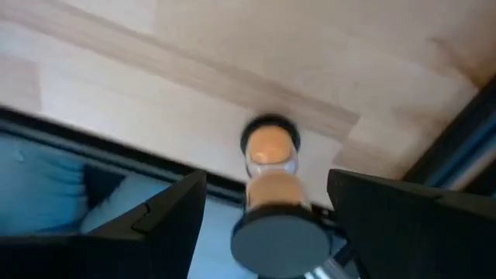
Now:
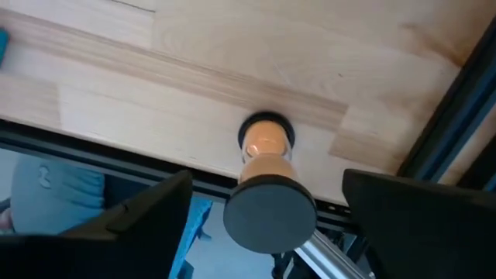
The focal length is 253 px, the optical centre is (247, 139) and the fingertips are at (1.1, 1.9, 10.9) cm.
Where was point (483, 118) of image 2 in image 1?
[494, 143]
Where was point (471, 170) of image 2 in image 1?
[470, 186]
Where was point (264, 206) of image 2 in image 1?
[277, 236]
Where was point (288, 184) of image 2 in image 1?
[301, 215]
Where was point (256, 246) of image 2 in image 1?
[264, 270]
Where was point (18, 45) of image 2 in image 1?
out of view
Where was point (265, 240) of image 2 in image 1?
[276, 267]
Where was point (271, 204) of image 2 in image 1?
[285, 234]
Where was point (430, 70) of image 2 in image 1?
[447, 88]
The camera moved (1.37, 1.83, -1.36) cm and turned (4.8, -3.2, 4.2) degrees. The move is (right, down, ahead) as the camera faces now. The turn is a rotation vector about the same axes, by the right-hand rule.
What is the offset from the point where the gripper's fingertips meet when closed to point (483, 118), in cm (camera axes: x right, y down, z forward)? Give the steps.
Same point in image 1: (494, 143)
Lens distortion: small
Corrected for the turn = (494, 143) rotated by (-4.8, 3.2, -4.2) degrees = (524, 145)
Shift in x = 524 − 483 = 41 px
Pixels from centre = 524 − 247 = 277 px
Depth = (focal length × move right − pixels from centre × move ahead) / shift = (253 × 1.37 − 277 × (-1.36)) / 41 = (346.61 − (-376.72)) / 41 = 723.33 / 41 = 17.6 cm
Right of the camera ≈ 16.6 cm
Down from the camera ≈ -1.4 cm
Offset = (right, down, depth) − fingertips = (16.6, -1.4, 17.6) − (1.1, 1.9, 10.9) = (15.5, -3.3, 6.7) cm
Between the fingers? no
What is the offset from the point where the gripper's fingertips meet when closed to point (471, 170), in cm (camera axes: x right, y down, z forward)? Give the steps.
Same point in image 1: (470, 186)
Lens distortion: small
Corrected for the turn = (470, 186) rotated by (-4.8, 3.2, -4.2) degrees = (505, 193)
Shift in x = 505 − 471 = 34 px
Pixels from centre = 505 − 247 = 258 px
Depth = (focal length × move right − pixels from centre × move ahead) / shift = (253 × 1.37 − 258 × (-1.36)) / 34 = (346.61 − (-350.88)) / 34 = 697.49 / 34 = 20.5 cm
Right of the camera ≈ 18.4 cm
Down from the camera ≈ 2.5 cm
Offset = (right, down, depth) − fingertips = (18.4, 2.5, 20.5) − (1.1, 1.9, 10.9) = (17.3, 0.6, 9.6) cm
Between the fingers? no
